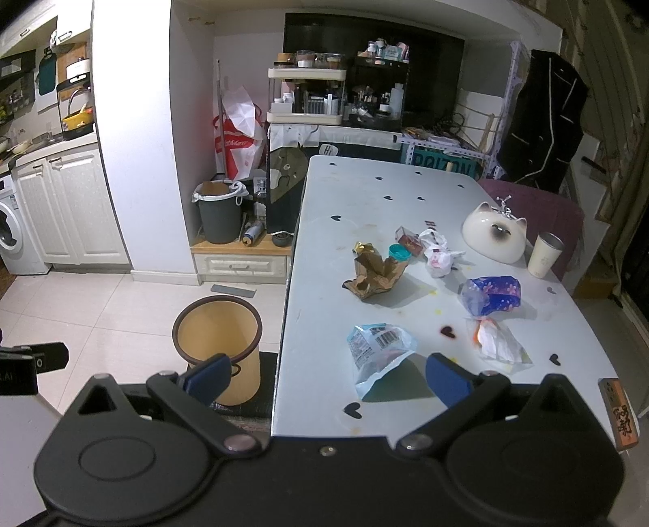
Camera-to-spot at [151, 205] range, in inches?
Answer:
50.2
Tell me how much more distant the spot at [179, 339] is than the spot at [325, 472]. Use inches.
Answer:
27.2
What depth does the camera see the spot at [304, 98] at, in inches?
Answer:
44.3
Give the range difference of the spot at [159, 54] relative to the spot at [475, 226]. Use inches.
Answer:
4.9
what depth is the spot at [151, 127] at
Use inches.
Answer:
40.3
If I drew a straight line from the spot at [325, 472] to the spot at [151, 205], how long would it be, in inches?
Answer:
61.7
